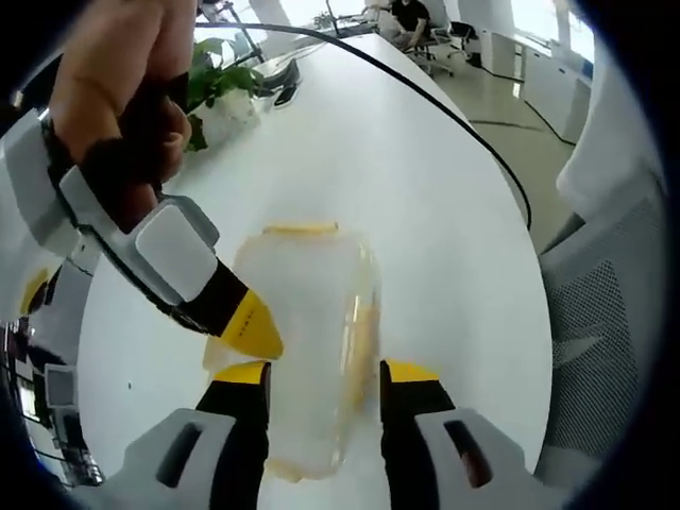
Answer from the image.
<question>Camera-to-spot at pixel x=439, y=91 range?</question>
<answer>344 mm</answer>
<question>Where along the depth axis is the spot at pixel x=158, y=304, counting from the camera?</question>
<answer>117 mm</answer>
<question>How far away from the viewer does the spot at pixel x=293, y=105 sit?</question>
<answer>458 mm</answer>
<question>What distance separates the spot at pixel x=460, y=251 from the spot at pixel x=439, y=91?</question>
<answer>386 mm</answer>
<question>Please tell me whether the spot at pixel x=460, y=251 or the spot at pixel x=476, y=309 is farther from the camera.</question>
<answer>the spot at pixel x=460, y=251</answer>
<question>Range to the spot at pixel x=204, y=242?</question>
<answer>71 mm</answer>
